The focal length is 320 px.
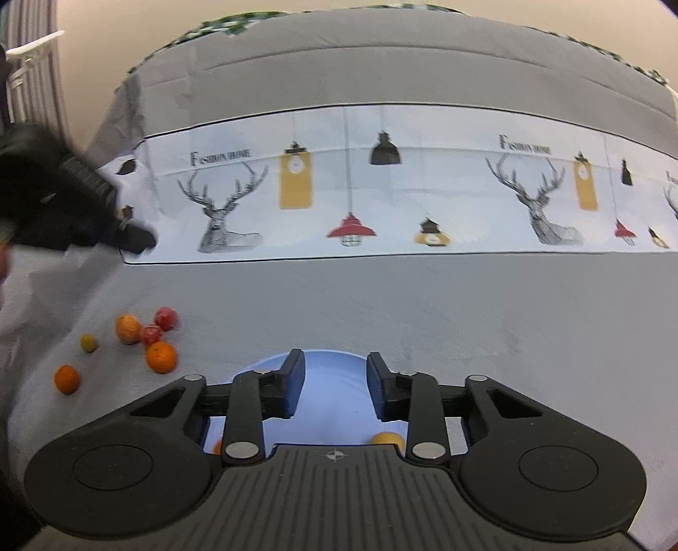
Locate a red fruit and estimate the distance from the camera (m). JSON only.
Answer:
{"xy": [165, 317], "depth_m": 0.374}

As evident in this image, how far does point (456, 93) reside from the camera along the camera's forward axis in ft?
1.674

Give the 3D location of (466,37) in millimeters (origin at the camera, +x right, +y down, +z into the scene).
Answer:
(268, -512, 466)

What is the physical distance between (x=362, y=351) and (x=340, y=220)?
0.287 metres

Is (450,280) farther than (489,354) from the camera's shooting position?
Yes

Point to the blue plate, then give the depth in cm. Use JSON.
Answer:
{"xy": [334, 407], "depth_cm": 27.9}

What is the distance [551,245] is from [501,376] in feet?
1.120

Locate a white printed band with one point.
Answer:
[380, 203]

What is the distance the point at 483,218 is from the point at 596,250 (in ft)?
0.835

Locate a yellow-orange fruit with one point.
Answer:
(382,438)

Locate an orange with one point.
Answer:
[66,378]

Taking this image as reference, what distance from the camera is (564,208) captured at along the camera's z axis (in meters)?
0.523

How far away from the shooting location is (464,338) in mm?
341

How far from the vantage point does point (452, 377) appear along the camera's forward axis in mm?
300

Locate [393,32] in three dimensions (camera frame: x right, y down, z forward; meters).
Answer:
(0.113, -0.501, 0.477)

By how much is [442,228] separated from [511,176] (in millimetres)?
197

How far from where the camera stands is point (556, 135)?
1.663 ft

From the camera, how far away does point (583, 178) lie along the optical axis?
0.515m

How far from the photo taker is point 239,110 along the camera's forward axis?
0.546 m

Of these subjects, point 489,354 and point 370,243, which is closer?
point 489,354

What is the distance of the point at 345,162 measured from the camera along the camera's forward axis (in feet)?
1.840

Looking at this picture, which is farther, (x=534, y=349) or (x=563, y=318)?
(x=563, y=318)
